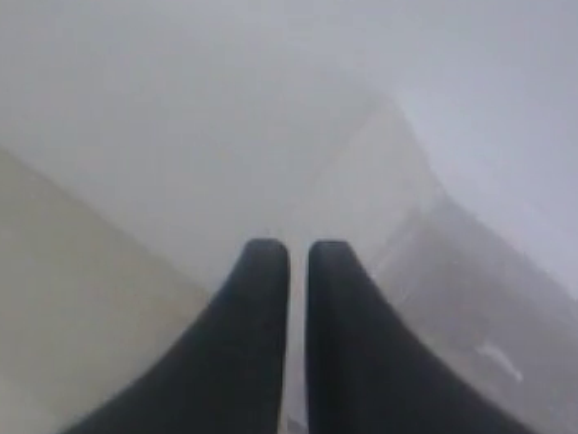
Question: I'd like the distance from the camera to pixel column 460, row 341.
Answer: Close to 18.4 in.

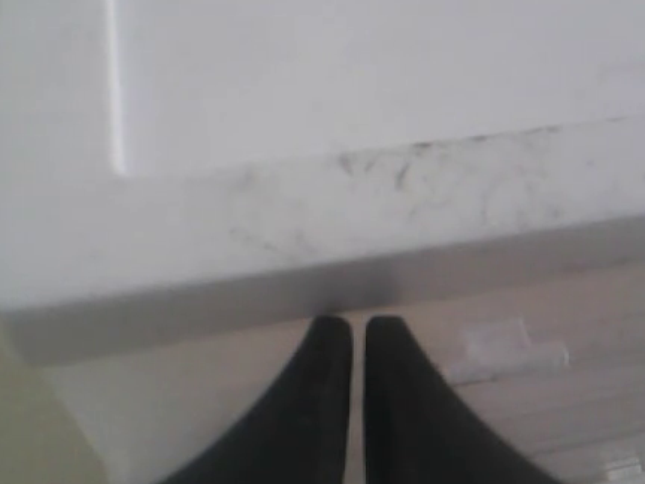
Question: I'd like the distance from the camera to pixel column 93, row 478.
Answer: Close to 12.7 in.

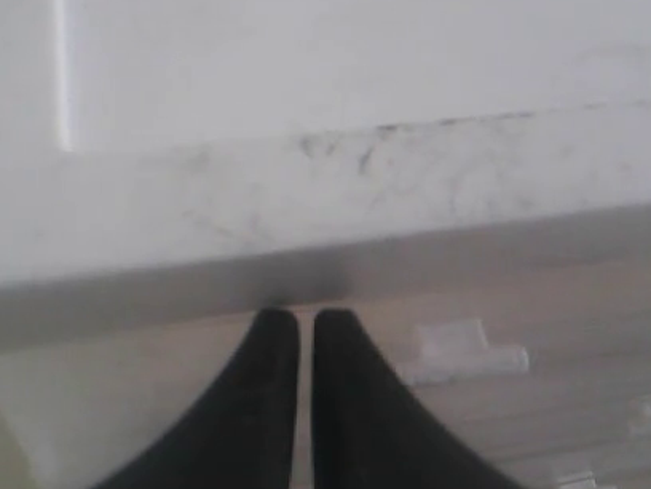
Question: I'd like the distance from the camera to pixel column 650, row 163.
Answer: Close to 4.8 in.

